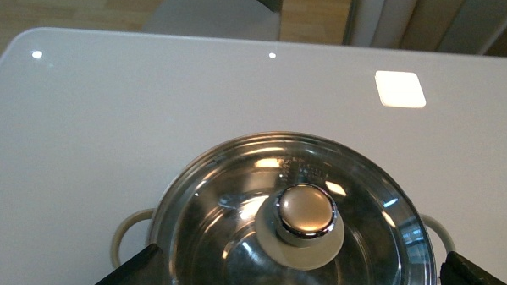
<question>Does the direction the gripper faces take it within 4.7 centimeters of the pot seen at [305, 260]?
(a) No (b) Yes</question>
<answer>a</answer>
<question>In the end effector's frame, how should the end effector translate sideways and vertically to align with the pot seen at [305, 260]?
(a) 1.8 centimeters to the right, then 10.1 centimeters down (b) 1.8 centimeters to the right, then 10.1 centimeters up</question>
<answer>a</answer>
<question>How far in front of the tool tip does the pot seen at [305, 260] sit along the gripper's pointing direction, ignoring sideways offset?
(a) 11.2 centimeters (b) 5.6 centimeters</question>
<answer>a</answer>
